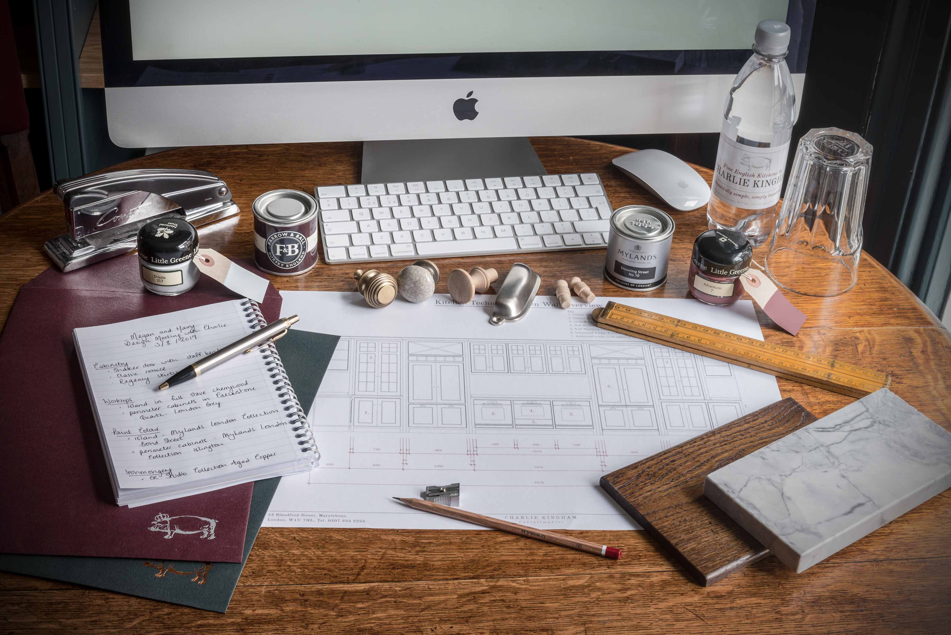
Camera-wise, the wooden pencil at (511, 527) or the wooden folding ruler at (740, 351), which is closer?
The wooden pencil
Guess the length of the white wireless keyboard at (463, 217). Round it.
28 centimetres
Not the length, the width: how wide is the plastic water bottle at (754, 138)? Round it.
7 centimetres
